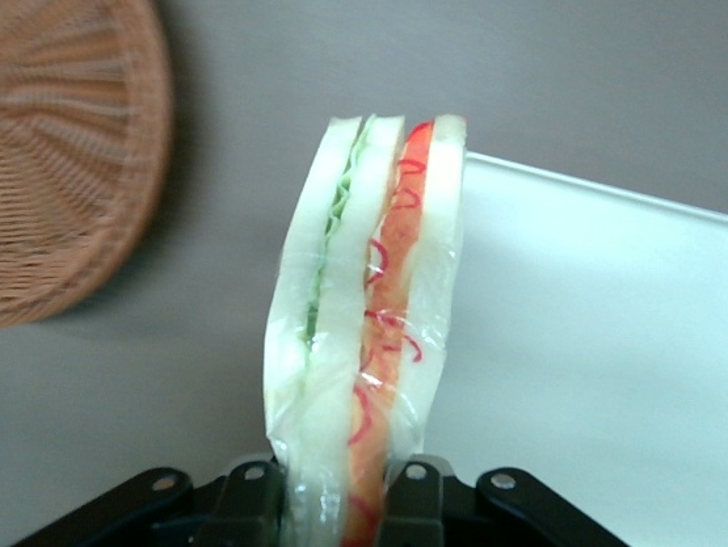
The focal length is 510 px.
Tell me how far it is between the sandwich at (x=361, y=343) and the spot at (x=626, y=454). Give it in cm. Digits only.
31.6

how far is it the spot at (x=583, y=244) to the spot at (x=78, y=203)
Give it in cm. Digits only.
33.7

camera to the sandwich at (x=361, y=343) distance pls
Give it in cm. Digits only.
13.6

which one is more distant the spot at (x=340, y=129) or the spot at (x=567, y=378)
spot at (x=567, y=378)

